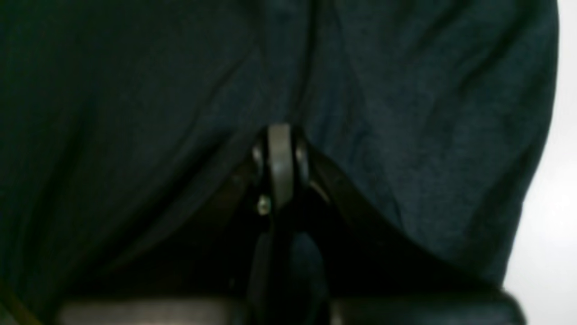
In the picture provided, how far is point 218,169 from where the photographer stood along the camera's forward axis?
0.133 meters

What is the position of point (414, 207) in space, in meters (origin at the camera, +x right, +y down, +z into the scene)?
(0.061, 0.022, 0.121)

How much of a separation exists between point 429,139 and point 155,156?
14.7cm

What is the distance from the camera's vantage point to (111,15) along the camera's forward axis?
0.151 meters

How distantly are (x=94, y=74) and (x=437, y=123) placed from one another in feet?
0.654

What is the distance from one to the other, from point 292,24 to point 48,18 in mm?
158

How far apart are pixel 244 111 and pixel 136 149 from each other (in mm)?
66

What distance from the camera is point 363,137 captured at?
0.127 metres

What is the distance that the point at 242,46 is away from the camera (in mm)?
142

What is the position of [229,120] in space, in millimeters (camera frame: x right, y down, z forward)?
(-33, -23, 137)

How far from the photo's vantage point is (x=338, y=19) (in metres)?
0.136

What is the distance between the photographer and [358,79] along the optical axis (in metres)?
0.132

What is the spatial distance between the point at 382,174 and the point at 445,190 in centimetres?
3.1

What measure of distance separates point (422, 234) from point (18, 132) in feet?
0.794

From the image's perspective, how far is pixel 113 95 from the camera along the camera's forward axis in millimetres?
147

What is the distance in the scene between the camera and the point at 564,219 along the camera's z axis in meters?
0.113

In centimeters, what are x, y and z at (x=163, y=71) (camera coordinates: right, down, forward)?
(-7.5, -5.4, 14.6)

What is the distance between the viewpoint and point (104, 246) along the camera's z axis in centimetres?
13.6
